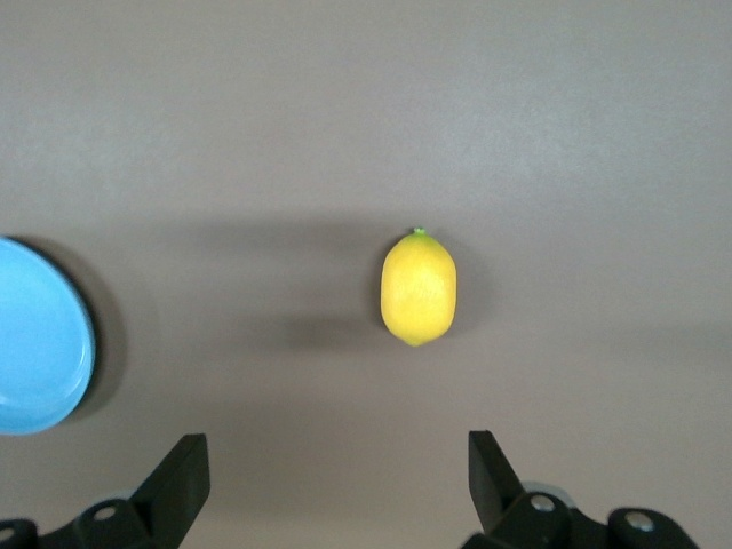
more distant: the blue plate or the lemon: the blue plate
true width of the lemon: 2 in
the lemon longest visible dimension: 4 in
